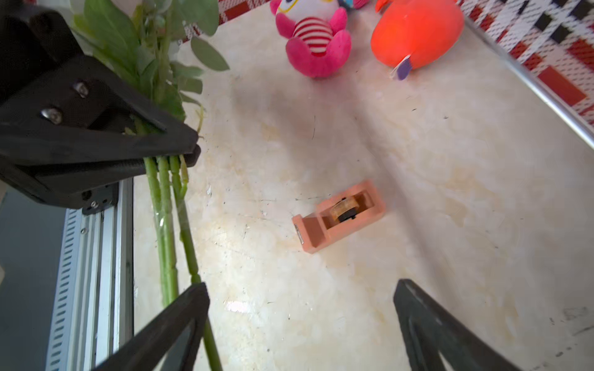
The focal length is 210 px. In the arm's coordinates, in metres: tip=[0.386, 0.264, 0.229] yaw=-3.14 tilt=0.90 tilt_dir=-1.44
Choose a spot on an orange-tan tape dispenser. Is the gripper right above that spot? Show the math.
Orange-tan tape dispenser: at (337, 215)
Spot straight below the gripper: (324, 290)
Error right in the picture ≈ 0.024 m
Error up in the picture ≈ 0.081 m
Picture right, in the arm's axes = (cos(yaw), sin(yaw)) = (cos(-3.14), sin(-3.14)) = (-1.000, -0.002)
Picture up, in the arm's axes = (-sin(yaw), cos(yaw)) = (0.002, -1.000)
Move = error right · picture right + error up · picture up = 0.024 · (-1.000, -0.002) + 0.081 · (0.002, -1.000) = (-0.024, -0.081) m
New position = tip + move = (0.386, 0.264) + (-0.024, -0.081) = (0.362, 0.183) m
Distance to move = √((-0.024)² + (-0.081)²) = 0.084 m
Lined up (within 0.02 m)? 0.084 ≥ 0.02, so no
